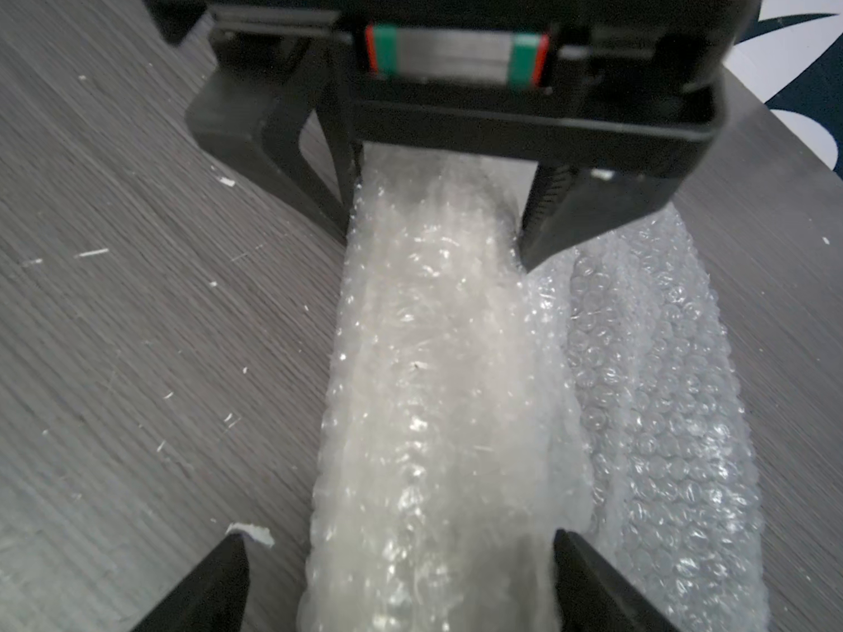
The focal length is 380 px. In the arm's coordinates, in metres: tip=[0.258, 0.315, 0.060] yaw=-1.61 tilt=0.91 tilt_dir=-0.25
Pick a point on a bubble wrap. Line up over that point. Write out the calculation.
Bubble wrap: pixel (481, 393)
Spot straight below the gripper: (380, 539)
Offset right in the picture ≈ 0.019 m
Offset up in the picture ≈ 0.039 m
Picture right, in the arm's axes = (cos(yaw), sin(yaw)) = (cos(-1.61), sin(-1.61)) = (-0.039, -0.999)
Picture up, in the arm's axes = (-sin(yaw), cos(yaw)) = (0.999, -0.039)
Move = offset right × picture right + offset up × picture up = 0.019 × (-0.039, -0.999) + 0.039 × (0.999, -0.039) = (0.038, -0.021) m
New position = tip + move = (0.258, 0.315) + (0.038, -0.021) = (0.296, 0.294) m
Distance to move = √(0.038² + (-0.021)²) = 0.043 m
Lined up before moving (within 0.02 m)? 0.043 ≥ 0.02, so no
